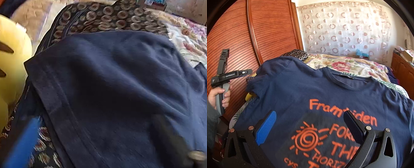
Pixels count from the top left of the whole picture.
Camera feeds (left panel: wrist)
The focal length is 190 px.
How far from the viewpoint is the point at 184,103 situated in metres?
0.189

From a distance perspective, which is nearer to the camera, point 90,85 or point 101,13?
point 90,85

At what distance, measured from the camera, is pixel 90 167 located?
0.404ft

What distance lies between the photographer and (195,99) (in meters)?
0.268

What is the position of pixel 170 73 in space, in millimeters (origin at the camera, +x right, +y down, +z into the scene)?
(75, -11, 200)

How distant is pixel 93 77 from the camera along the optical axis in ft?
0.555

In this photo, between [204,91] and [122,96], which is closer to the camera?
[122,96]

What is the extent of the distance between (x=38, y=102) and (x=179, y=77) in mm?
158

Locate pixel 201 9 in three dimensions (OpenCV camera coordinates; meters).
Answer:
(1.177, -0.862, 1.871)

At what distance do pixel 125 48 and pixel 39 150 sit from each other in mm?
135

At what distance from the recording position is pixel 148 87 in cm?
18.2

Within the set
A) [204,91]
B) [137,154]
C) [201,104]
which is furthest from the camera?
[204,91]

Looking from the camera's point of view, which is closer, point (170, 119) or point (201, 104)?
point (170, 119)

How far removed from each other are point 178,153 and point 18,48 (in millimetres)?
406

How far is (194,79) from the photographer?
28.2 cm

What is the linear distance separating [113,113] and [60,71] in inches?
2.43

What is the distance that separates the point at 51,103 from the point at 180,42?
1.047 metres

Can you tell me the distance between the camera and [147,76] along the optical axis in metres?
0.188

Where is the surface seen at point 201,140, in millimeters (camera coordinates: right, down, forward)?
(130, 76, 214)

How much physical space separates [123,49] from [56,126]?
0.106 metres

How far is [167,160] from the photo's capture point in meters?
0.082

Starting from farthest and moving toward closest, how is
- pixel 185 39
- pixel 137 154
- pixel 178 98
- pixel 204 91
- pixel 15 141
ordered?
pixel 185 39 > pixel 204 91 > pixel 178 98 > pixel 137 154 > pixel 15 141

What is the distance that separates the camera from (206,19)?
197.1 cm
